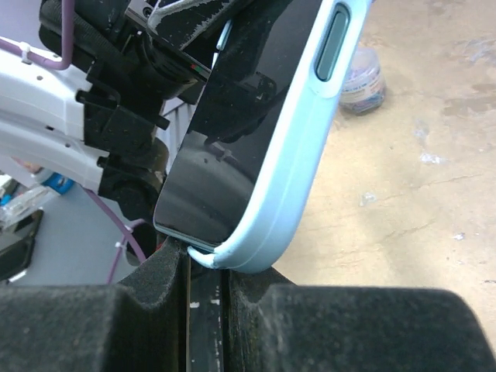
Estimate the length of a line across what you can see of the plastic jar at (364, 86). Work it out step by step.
Actual span ~ 6.7 cm
Opposite edges: (356, 113), (376, 55)
Span in the image = sqrt((376 - 356)**2 + (113 - 55)**2) = 61 px
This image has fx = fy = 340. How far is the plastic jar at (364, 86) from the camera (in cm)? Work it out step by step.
Depth = focal length * actual span / span in the image = 340 * 6.7 / 61 = 37.3 cm
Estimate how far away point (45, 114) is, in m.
0.298
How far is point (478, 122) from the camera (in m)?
0.319
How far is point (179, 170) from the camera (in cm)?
11.9
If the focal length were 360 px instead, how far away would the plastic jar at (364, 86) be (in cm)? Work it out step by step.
Depth = focal length * actual span / span in the image = 360 * 6.7 / 61 = 39.5 cm
